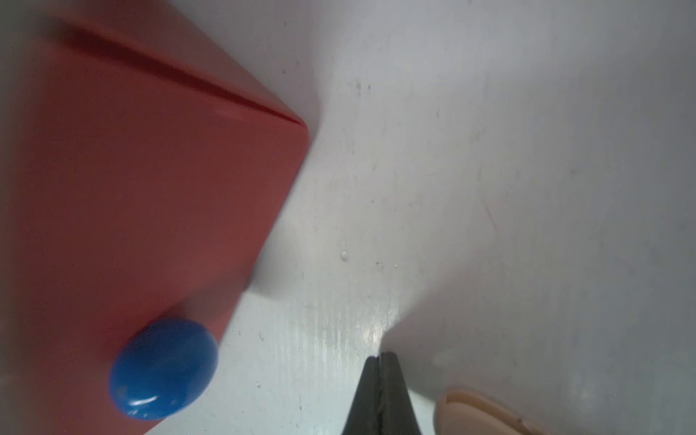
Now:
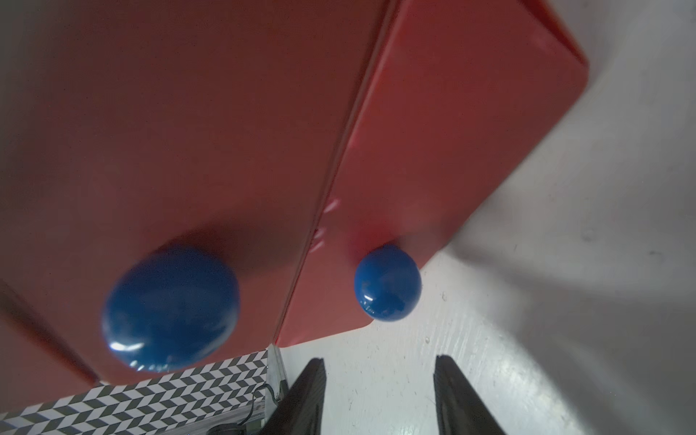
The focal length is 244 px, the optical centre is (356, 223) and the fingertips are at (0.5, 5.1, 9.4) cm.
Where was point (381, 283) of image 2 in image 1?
[152, 374]
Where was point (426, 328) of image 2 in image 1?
[253, 373]
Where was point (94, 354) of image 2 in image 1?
out of view
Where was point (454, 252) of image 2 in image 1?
[259, 290]
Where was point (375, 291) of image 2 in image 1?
[146, 388]
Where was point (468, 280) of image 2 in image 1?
[276, 314]
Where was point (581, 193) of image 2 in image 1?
[330, 224]
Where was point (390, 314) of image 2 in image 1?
[182, 403]
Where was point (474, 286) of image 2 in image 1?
[282, 318]
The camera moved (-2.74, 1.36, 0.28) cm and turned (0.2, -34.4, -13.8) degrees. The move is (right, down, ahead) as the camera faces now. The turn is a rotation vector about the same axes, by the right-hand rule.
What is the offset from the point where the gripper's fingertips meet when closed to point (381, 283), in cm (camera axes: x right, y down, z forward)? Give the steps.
Match in image 1: (152, 374)
Lens distortion: small
Without the rotation = (152, 374) rotated by (-0.2, 34.4, 13.8) degrees = (311, 312)
Parallax in x = 311 - 381 = -70 px
Pixels from centre = 311 - 356 = -45 px
Depth = (focal length × move right - pixels from centre × move ahead) / parallax = (244 × (-2.74) - (-45) × 0.28) / (-70) = (-668.56 - (-12.6)) / (-70) = -655.96 / (-70) = 9.4 cm
Right of the camera ≈ 1.0 cm
Down from the camera ≈ 2.1 cm
From the fingertips = (right, down, depth) - fingertips = (1.0, 2.1, 9.4) - (0.5, 5.1, 9.4) = (0.5, -3.0, 0.0) cm
Between the fingers? no
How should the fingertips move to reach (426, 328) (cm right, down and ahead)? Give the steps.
Match in image 1: (253, 373)
Lens distortion: small
Without the rotation = (253, 373) rotated by (-0.2, 34.4, 13.8) degrees = (374, 350)
Parallax in x = 374 - 426 = -52 px
Pixels from centre = 374 - 356 = 18 px
Depth = (focal length × move right - pixels from centre × move ahead) / parallax = (244 × (-2.74) - 18 × 0.28) / (-52) = (-668.56 - 5.04) / (-52) = -673.6 / (-52) = 13.0 cm
Right of the camera ≈ 3.7 cm
Down from the camera ≈ 5.2 cm
From the fingertips = (right, down, depth) - fingertips = (3.7, 5.2, 13.0) - (0.5, 5.1, 9.4) = (3.2, 0.1, 3.6) cm
Between the fingers? no
